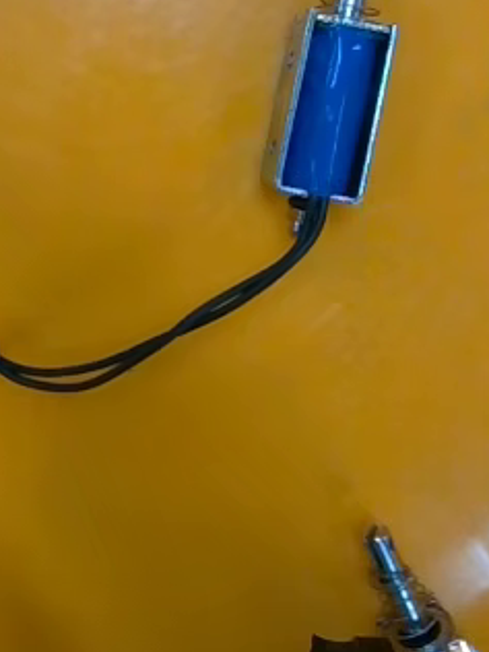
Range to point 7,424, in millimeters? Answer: about 152 mm
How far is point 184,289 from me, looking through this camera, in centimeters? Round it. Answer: about 15 cm
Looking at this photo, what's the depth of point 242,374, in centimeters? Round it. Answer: about 16 cm
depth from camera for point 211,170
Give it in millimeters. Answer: about 147 mm
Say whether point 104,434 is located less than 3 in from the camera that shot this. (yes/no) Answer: no
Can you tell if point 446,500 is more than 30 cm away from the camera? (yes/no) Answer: no
